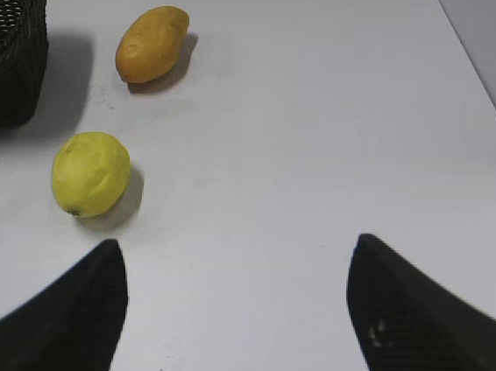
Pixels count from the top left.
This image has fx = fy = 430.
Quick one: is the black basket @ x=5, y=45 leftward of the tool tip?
Yes.
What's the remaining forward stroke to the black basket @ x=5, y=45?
About 31 cm.
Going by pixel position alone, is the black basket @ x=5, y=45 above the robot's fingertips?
Yes.
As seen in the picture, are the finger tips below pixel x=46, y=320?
No.
